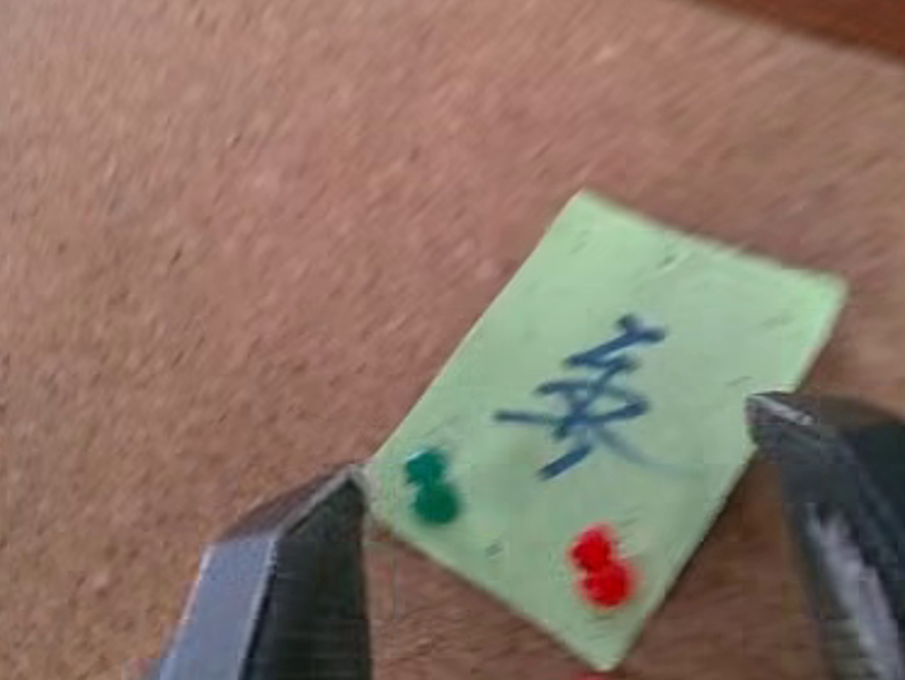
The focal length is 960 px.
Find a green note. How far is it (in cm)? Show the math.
Pixel: (612, 421)
Endpoints: (483, 316), (733, 487)
Span in pixels = √((733 - 483)² + (487 - 316)²) = 303 px
Real span ≈ 5.3 cm
Depth = focal length · real span / span in pixels = 960 · 5.3 / 303 = 16.8 cm
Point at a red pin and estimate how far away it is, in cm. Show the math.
Pixel: (600, 564)
Endpoints: (580, 534), (620, 606)
Span in pixels = √((620 - 580)² + (606 - 534)²) = 82 px
Real span ≈ 1.2 cm
Depth = focal length · real span / span in pixels = 960 · 1.2 / 82 = 14.0 cm
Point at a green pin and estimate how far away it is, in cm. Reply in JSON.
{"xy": [433, 489], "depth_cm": 15.5}
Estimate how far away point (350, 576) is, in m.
0.106
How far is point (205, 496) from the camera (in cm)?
16.3
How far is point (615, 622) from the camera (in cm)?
14.1
